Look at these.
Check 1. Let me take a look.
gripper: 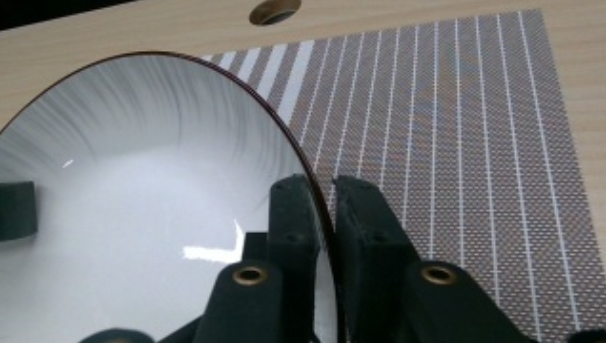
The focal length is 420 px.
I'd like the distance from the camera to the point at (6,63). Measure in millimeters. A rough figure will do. Approx. 478 millimetres.
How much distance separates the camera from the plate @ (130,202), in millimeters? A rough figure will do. Approx. 170 millimetres.
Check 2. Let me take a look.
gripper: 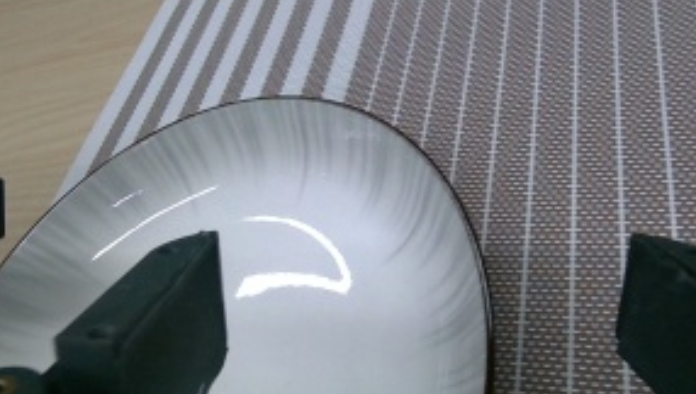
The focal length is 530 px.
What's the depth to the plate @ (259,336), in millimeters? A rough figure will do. Approx. 170 millimetres.
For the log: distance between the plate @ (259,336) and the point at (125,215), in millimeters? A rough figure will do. Approx. 76 millimetres.
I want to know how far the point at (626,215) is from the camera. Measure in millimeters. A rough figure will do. Approx. 145 millimetres.
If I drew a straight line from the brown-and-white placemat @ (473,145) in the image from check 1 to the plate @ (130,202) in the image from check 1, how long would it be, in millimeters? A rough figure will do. Approx. 170 millimetres.
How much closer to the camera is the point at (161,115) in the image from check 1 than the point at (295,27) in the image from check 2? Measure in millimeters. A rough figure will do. 102 millimetres.
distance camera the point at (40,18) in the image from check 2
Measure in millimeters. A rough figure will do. Approx. 408 millimetres.
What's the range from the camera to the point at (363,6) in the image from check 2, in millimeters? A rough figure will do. Approx. 251 millimetres.
